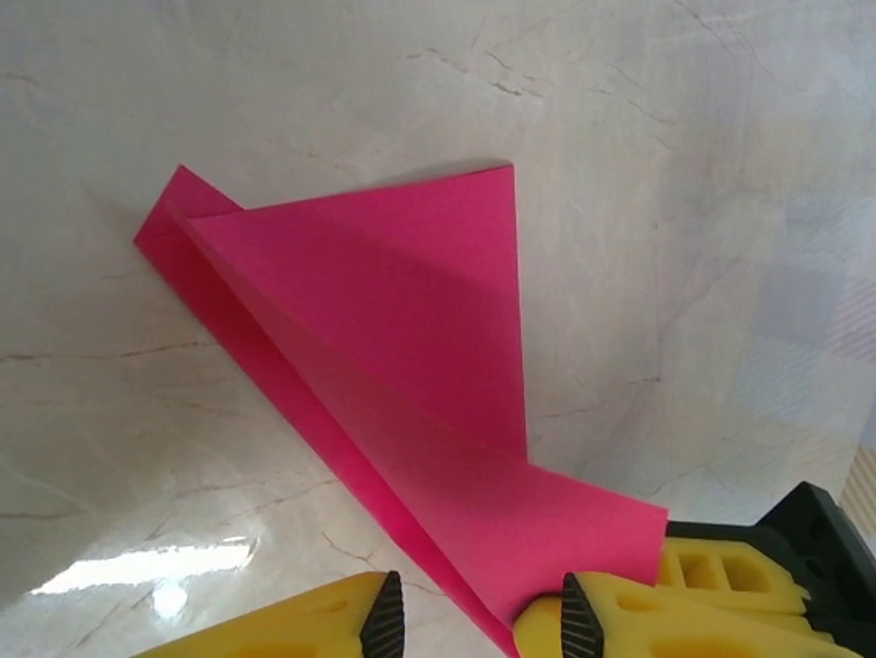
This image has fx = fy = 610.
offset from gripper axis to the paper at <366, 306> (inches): left by 0.9 / up by 1.3
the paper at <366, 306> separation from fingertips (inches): 2.3
